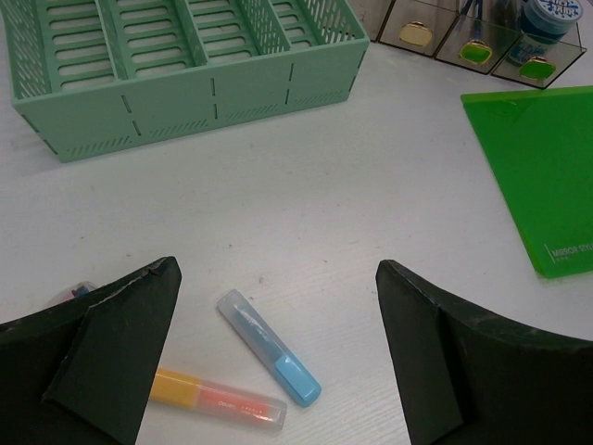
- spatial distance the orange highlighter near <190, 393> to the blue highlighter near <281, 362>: 7.7cm
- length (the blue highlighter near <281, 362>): 11.7cm
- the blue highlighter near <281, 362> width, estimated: 2.3cm
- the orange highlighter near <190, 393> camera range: 28.9cm
